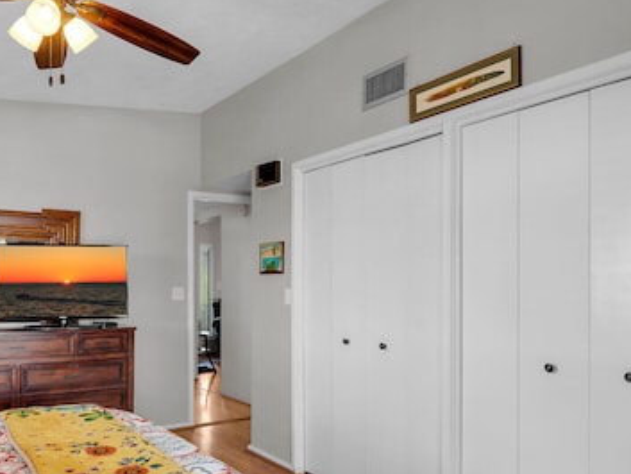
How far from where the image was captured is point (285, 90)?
4.16 metres

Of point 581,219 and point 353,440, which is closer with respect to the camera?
point 581,219

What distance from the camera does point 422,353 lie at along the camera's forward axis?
122 inches

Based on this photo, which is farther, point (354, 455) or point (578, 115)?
point (354, 455)

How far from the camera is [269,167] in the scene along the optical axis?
13.8ft

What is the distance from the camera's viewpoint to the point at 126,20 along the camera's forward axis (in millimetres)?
2454

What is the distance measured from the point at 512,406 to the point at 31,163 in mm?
3862

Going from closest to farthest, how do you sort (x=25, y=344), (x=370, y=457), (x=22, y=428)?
(x=22, y=428)
(x=370, y=457)
(x=25, y=344)

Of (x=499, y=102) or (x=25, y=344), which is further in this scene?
(x=25, y=344)

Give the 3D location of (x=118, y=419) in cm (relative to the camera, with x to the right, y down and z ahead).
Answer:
(-83, 77, 243)

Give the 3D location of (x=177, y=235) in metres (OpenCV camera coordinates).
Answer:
(-1.20, -0.01, 5.15)

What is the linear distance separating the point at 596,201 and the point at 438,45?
1118 mm

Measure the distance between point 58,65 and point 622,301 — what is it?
2505 millimetres

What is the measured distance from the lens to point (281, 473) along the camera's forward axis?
3.86 meters

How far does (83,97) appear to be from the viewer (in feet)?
15.1

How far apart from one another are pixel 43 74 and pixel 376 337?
9.29 ft

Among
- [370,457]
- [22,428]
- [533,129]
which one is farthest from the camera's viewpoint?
[370,457]

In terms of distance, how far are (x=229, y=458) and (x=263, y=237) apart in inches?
62.6

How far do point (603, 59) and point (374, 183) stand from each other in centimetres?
133

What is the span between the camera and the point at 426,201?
123 inches

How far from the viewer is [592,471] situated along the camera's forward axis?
2.33 m

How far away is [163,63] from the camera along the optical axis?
157 inches

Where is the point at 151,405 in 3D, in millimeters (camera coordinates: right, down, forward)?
(-1395, 1423, 4903)
